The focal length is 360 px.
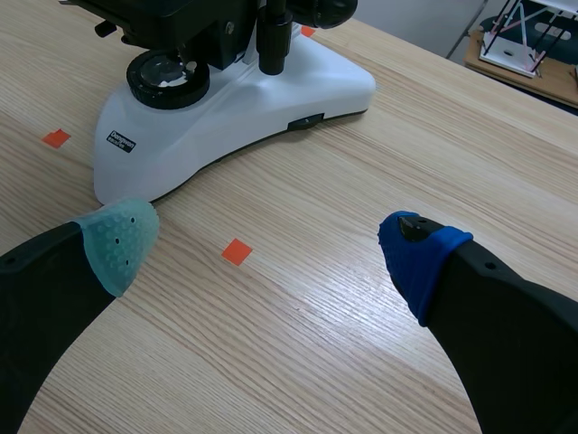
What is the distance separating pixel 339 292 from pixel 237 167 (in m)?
0.16

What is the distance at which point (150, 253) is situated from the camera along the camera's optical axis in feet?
0.98

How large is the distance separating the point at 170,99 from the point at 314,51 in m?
0.17

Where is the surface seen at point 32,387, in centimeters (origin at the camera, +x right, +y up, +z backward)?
(-6.0, -3.9, -7.9)

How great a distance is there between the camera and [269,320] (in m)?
0.28

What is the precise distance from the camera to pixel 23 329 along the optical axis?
3.04 inches

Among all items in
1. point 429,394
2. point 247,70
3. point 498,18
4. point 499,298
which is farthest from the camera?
point 498,18

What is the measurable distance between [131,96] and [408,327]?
0.30m

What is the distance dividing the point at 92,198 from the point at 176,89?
0.13m

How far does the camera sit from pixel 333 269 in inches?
12.28

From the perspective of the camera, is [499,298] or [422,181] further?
[422,181]

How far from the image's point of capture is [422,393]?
27.0 cm

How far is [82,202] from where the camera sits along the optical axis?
0.31 meters

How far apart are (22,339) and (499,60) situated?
124.1 cm

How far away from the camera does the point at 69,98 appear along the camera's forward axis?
0.37 metres

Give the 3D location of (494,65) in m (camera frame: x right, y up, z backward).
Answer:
(0.582, 0.436, -1.018)

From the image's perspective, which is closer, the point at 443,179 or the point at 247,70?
the point at 247,70

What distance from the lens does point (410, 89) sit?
44.7cm

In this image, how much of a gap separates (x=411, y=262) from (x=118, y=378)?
23.9 centimetres

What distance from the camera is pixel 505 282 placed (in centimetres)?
7.4

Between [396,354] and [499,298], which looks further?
[396,354]

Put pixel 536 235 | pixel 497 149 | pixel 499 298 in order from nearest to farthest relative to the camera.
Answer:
pixel 499 298, pixel 536 235, pixel 497 149

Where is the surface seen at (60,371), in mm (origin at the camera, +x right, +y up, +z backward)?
(-166, -111, -247)
